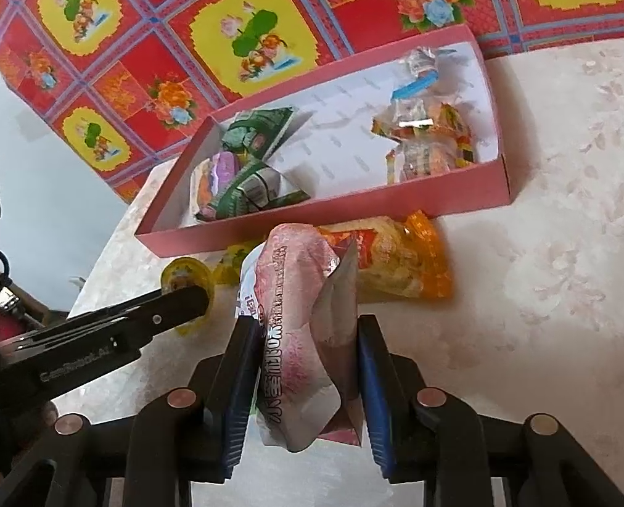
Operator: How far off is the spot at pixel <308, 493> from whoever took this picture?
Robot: About 5.6in
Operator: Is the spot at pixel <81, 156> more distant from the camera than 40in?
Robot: No
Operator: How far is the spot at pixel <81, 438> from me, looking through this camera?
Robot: About 2.4in
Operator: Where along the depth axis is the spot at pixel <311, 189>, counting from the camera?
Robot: About 10.4in
